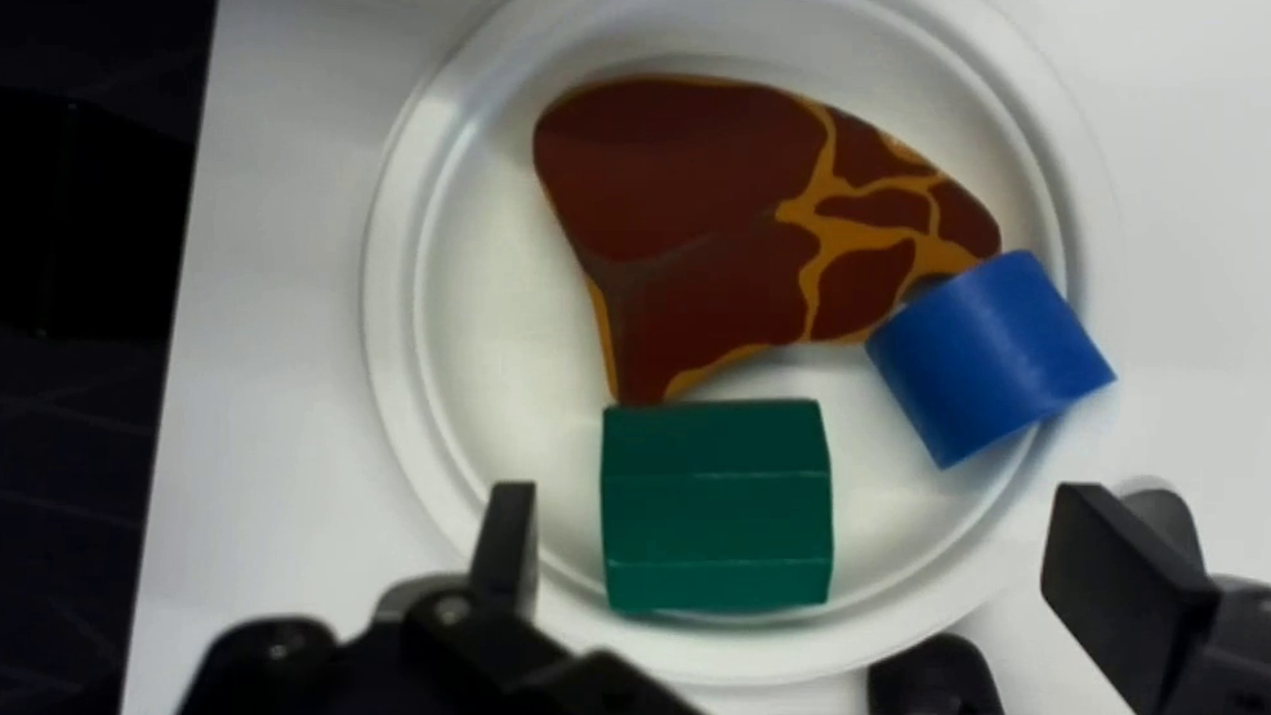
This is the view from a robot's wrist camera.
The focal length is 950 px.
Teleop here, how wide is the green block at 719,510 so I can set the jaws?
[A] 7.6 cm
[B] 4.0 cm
[B]
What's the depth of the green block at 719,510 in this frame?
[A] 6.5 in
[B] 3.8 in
[A]
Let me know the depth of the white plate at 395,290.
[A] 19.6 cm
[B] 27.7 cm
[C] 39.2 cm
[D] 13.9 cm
[A]
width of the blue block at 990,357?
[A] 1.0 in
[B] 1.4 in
[B]
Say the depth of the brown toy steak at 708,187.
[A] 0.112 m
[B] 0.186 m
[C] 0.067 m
[B]
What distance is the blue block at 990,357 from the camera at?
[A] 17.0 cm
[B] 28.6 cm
[A]
